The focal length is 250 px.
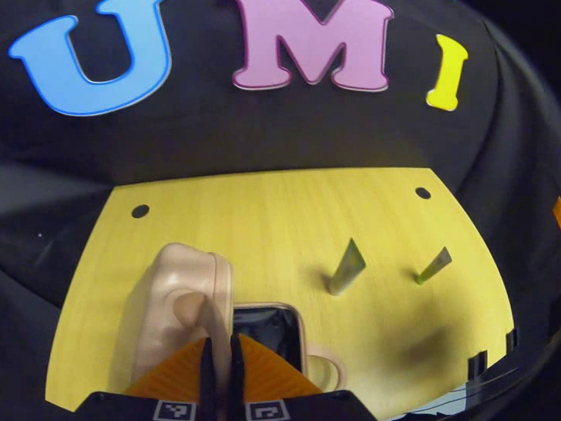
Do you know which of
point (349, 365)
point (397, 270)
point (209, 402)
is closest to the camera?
point (209, 402)

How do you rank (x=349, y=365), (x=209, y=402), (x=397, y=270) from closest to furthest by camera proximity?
(x=209, y=402) < (x=349, y=365) < (x=397, y=270)

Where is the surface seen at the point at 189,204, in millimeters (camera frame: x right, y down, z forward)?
(-235, -19, 606)

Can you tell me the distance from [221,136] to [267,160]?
0.149m

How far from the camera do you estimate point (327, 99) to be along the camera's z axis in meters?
0.493

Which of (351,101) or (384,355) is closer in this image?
(384,355)

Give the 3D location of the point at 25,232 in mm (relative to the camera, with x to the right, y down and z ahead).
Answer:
(-729, 60, 425)

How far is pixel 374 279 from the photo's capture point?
0.479 meters

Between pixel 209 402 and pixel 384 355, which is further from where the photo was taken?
pixel 384 355

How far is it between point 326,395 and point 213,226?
52.7 cm

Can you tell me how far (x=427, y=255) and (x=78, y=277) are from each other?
0.858 m

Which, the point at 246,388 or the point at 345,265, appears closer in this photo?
the point at 246,388

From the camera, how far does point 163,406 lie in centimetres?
5.1

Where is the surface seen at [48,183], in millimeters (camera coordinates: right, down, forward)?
(-667, -108, 483)

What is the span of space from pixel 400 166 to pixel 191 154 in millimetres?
619

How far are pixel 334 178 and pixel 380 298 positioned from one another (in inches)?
15.45

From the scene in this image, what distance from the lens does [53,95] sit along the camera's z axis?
281 mm

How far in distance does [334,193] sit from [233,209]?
0.272 meters

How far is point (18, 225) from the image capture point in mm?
403

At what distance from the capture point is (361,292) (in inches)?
18.02

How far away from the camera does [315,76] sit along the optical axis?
0.430 meters

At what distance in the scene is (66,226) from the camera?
22.37 inches

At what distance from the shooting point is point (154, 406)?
4.9 centimetres
